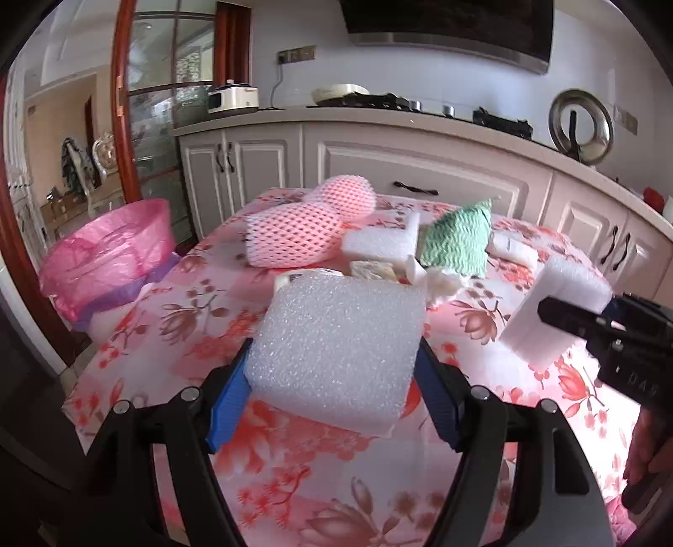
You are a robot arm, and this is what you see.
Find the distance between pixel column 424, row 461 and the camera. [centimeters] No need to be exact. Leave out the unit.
14

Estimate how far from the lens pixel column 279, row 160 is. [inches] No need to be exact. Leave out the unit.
32

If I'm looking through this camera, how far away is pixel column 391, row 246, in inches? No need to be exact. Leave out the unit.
11

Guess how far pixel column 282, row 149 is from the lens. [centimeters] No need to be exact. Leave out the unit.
79

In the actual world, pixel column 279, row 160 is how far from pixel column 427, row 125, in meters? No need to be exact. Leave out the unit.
0.51

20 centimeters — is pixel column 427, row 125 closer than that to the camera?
No

